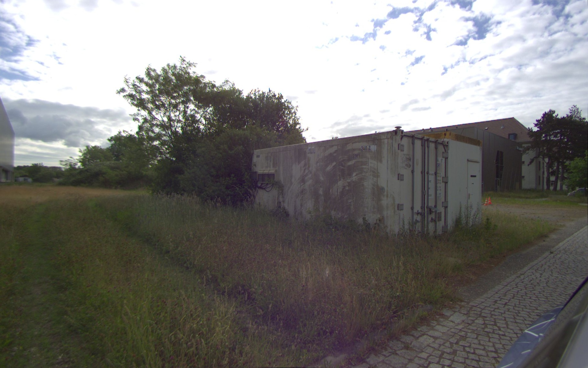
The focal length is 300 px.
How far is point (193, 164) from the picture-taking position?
37.2 ft

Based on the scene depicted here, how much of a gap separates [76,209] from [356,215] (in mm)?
9081

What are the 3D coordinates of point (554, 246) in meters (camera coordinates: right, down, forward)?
(6.38, 1.52, 7.33)

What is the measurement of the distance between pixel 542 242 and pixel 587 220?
807 cm

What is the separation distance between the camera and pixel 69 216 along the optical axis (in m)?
8.79

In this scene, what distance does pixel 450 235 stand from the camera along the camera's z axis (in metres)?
7.92

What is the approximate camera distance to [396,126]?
6744 millimetres

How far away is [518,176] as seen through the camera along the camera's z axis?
2372 inches

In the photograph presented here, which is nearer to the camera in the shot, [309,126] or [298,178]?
[298,178]

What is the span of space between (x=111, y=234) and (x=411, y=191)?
6648 mm

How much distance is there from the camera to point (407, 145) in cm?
686

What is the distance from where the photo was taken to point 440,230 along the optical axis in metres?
7.68

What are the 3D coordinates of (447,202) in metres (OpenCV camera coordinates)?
(4.19, 0.57, 8.08)

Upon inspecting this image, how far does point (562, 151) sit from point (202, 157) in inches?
3400

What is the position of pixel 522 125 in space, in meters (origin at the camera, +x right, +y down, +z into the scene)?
(58.78, -13.37, 76.97)

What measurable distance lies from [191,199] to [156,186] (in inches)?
231

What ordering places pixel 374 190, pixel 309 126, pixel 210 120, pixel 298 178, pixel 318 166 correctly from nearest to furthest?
1. pixel 374 190
2. pixel 318 166
3. pixel 298 178
4. pixel 309 126
5. pixel 210 120

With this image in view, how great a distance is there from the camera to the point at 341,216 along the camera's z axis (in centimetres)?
790

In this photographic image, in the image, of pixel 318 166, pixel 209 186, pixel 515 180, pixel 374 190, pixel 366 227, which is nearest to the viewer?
pixel 366 227

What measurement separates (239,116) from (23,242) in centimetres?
1281

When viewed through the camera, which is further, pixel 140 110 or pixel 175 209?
pixel 140 110

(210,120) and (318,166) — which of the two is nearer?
(318,166)

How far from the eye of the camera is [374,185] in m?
7.13
